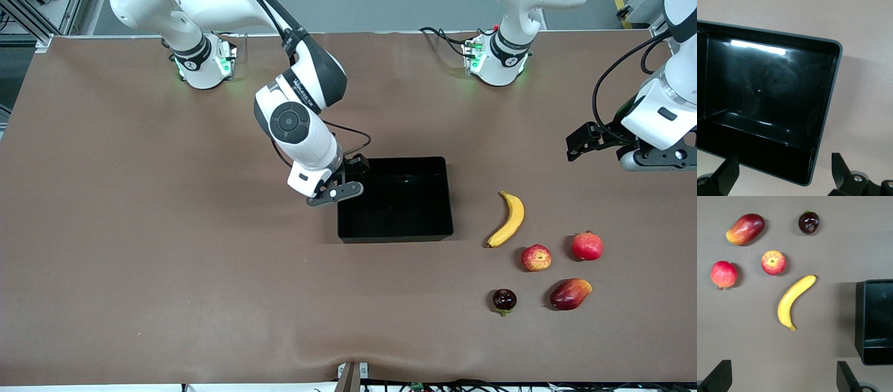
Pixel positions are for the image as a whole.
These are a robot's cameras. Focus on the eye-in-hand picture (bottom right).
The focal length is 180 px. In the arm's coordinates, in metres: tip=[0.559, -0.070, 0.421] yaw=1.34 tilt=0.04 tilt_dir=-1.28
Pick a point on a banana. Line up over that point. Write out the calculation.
Banana: at (787, 299)
Where the gripper would land: (796, 307)
Gap right in the picture ≈ -0.027 m
Gap up in the picture ≈ 0.029 m
Picture right, in the arm's axes = (cos(yaw), sin(yaw)) = (cos(1.34), sin(1.34)) = (0.229, 0.973)
Picture up, in the arm's axes = (-sin(yaw), cos(yaw)) = (-0.973, 0.229)
Move = gap right × picture right + gap up × picture up = -0.027 × (0.229, 0.973) + 0.029 × (-0.973, 0.229) = (-0.034, -0.020) m
New position = tip + move = (0.559, -0.070) + (-0.034, -0.020) = (0.525, -0.090) m
Length of the move = √((-0.034)² + (-0.020)²) = 0.039 m
Lined up before the move (within 0.02 m)? 0.039 ≥ 0.02, so no
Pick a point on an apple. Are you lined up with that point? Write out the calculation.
Apple: at (773, 262)
Where the gripper would land: (796, 307)
Gap right in the picture ≈ -0.063 m
Gap up in the picture ≈ 0.136 m
Picture right, in the arm's axes = (cos(yaw), sin(yaw)) = (cos(1.34), sin(1.34)) = (0.229, 0.973)
Picture up, in the arm's axes = (-sin(yaw), cos(yaw)) = (-0.973, 0.229)
Move = gap right × picture right + gap up × picture up = -0.063 × (0.229, 0.973) + 0.136 × (-0.973, 0.229) = (-0.147, -0.030) m
New position = tip + move = (0.559, -0.070) + (-0.147, -0.030) = (0.412, -0.100) m
Length of the move = √((-0.147)² + (-0.030)²) = 0.150 m
Lined up (within 0.02 m)? 0.150 ≥ 0.02, so no
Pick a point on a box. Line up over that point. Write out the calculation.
Box: at (859, 324)
Where the gripper would land: (796, 307)
Gap right in the picture ≈ 0.185 m
Gap up in the picture ≈ -0.043 m
Picture right, in the arm's axes = (cos(yaw), sin(yaw)) = (cos(1.34), sin(1.34)) = (0.229, 0.973)
Picture up, in the arm's axes = (-sin(yaw), cos(yaw)) = (-0.973, 0.229)
Move = gap right × picture right + gap up × picture up = 0.185 × (0.229, 0.973) + (-0.043) × (-0.973, 0.229) = (0.084, 0.170) m
New position = tip + move = (0.559, -0.070) + (0.084, 0.170) = (0.643, 0.100) m
Length of the move = √(0.084² + 0.170²) = 0.190 m
Lined up before the move (within 0.02 m)? 0.190 ≥ 0.02, so no
